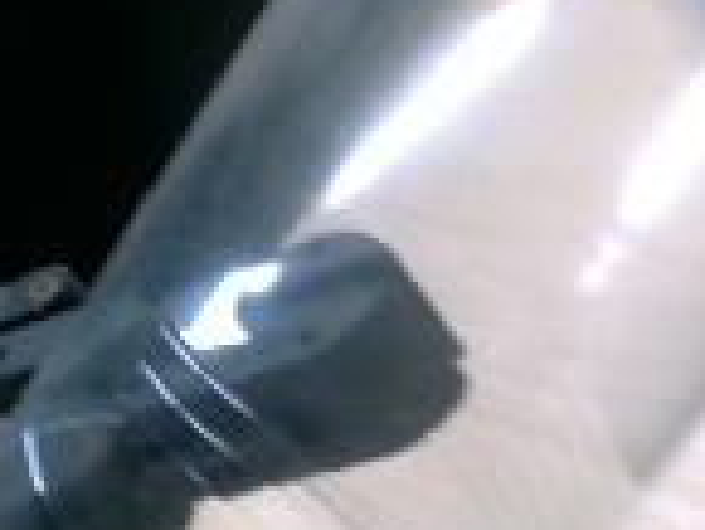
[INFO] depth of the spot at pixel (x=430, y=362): 0.134 metres
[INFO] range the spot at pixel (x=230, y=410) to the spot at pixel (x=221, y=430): 0.004 metres
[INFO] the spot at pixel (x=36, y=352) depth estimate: 0.164 metres
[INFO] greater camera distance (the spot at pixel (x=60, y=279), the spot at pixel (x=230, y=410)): The spot at pixel (x=60, y=279)
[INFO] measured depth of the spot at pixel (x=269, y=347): 0.128 metres
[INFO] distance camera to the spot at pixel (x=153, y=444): 0.137 metres
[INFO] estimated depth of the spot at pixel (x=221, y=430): 0.134 metres
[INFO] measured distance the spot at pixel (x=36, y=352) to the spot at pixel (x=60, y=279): 0.016 metres
